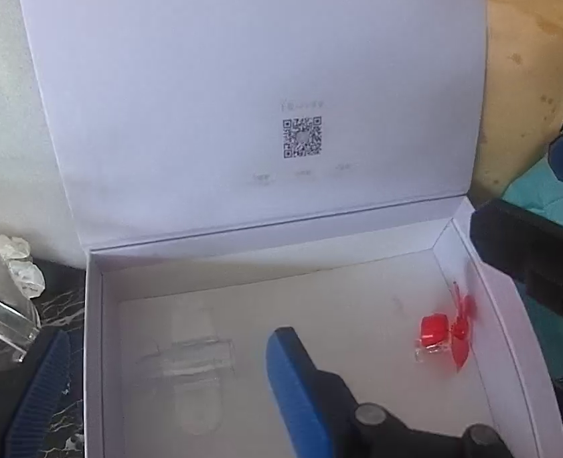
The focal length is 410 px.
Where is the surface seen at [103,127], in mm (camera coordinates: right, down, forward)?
(-75, -44, 160)

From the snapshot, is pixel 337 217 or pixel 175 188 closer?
pixel 175 188

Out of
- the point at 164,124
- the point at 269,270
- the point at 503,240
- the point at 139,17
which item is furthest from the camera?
the point at 269,270

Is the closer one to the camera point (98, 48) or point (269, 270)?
point (98, 48)

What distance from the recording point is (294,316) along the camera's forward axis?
0.240m

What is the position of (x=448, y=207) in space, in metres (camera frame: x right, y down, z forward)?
(0.105, -0.012, 0.240)

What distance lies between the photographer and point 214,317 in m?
0.233

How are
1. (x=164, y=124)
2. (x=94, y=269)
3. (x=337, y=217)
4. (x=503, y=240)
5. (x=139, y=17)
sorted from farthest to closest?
(x=337, y=217) > (x=94, y=269) > (x=164, y=124) > (x=139, y=17) > (x=503, y=240)

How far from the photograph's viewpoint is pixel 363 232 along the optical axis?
0.770ft

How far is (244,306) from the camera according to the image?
240mm

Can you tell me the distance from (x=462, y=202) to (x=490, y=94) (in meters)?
0.066

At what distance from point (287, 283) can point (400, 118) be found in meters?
0.117

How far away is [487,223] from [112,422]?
17.9 centimetres

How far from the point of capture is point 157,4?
0.463 feet

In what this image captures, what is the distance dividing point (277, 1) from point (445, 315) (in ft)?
0.673

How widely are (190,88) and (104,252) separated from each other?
0.092 meters

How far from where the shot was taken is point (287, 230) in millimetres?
216

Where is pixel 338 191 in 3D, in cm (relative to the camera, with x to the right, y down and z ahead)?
(2.9, -1.9, 20.9)

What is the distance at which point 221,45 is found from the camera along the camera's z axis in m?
0.157

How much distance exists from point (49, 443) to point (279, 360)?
16.4 centimetres

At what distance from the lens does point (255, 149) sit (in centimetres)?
18.5

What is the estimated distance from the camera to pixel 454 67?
0.191 metres

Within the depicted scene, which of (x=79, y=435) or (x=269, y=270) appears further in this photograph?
(x=269, y=270)
